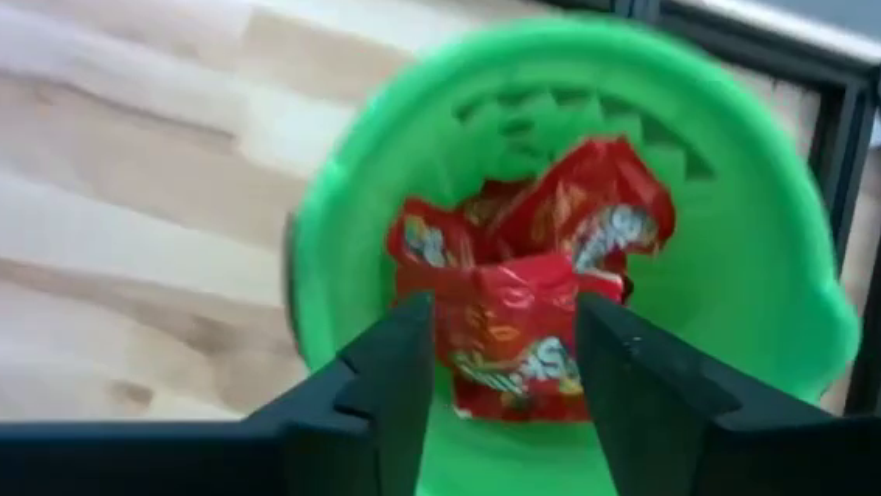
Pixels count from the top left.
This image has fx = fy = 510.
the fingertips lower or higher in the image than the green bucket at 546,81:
lower
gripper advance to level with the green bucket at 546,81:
93 mm
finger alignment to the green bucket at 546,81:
right: 17 mm / up: 43 mm
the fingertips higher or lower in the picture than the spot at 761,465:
higher
